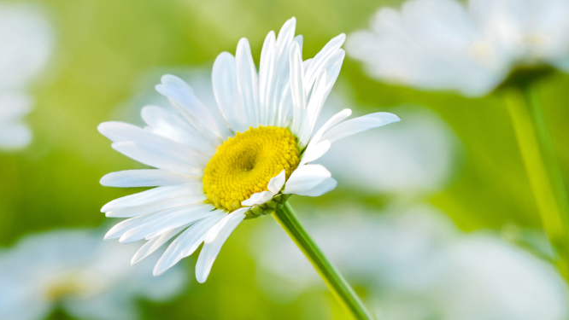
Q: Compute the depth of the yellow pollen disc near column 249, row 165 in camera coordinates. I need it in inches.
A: Around 6.6 inches
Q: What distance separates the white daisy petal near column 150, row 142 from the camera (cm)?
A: Around 16.9 centimeters
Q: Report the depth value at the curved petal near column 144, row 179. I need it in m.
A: Around 0.170 meters
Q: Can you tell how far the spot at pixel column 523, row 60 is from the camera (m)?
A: Around 0.218 meters
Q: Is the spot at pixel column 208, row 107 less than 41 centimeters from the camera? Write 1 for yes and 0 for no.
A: 1
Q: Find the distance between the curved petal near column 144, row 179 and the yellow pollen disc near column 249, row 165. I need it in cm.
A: Around 1.8 centimeters
